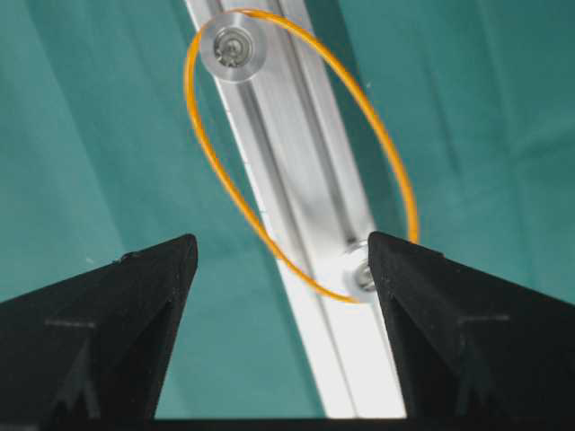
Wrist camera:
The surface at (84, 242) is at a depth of 35.1 cm.
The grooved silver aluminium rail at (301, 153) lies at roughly 32.1 cm from the camera.
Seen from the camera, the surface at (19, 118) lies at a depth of 32.9 cm.
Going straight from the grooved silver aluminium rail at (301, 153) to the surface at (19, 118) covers 16.1 cm.
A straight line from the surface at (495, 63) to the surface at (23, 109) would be 27.4 cm long.
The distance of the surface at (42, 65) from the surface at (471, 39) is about 24.4 cm.
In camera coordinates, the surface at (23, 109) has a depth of 32.8 cm.
